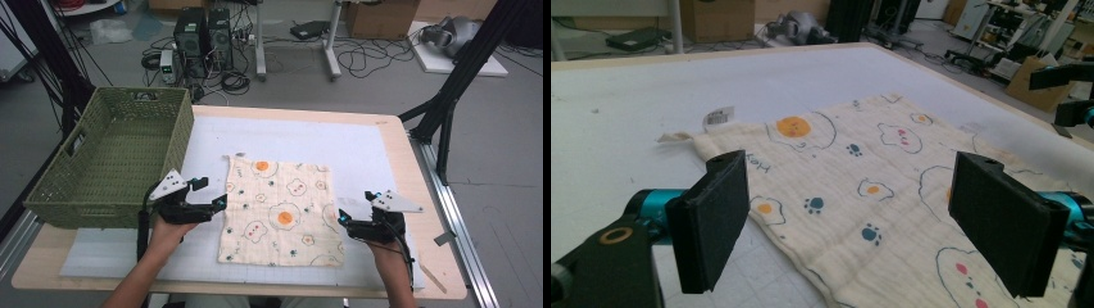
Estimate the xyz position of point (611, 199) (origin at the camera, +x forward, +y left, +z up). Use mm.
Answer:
(178, 136, -29)

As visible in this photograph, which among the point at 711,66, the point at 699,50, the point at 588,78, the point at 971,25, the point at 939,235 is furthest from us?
the point at 971,25

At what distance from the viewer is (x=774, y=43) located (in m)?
2.44

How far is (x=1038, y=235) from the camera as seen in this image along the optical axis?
6.3cm

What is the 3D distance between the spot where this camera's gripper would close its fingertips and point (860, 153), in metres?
0.16

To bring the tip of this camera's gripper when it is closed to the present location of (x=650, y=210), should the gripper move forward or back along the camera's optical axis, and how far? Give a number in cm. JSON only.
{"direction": "back", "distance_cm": 4.0}

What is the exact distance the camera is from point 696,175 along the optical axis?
0.686 ft

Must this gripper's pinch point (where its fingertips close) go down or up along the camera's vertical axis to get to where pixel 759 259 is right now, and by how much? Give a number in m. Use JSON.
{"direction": "down", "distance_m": 0.056}

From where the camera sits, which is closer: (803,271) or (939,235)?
(803,271)

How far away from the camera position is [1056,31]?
287.9 centimetres

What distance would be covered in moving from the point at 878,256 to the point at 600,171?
202 mm

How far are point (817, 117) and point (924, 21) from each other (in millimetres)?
5494

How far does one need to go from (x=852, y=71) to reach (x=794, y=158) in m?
0.26

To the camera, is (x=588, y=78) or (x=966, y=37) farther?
(x=966, y=37)

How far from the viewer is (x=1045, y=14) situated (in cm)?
310.6

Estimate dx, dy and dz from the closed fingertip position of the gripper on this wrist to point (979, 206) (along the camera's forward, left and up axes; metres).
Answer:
(-0.029, -0.038, -0.009)

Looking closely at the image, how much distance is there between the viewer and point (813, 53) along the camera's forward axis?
492 mm

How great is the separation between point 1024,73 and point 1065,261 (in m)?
3.04

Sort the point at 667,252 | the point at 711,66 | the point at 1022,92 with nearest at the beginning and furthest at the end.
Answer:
the point at 667,252 → the point at 711,66 → the point at 1022,92

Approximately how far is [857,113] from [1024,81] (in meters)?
2.99

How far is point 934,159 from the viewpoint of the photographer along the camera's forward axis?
0.29 m

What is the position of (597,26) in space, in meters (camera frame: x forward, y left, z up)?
(1.934, 1.578, 0.894)

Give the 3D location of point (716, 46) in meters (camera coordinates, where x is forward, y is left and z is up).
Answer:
(2.181, 0.835, 0.843)

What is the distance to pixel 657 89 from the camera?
294mm

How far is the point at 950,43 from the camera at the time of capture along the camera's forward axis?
4.13 m

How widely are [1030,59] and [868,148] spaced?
304.5 cm

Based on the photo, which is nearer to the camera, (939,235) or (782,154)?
(939,235)
